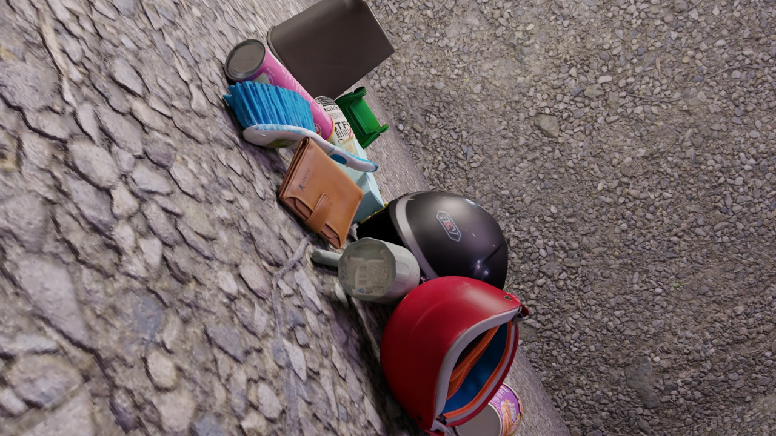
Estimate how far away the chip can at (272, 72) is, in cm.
86.3
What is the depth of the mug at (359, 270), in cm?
73.4
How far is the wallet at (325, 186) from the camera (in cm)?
76.8
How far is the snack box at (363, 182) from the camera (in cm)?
99.9
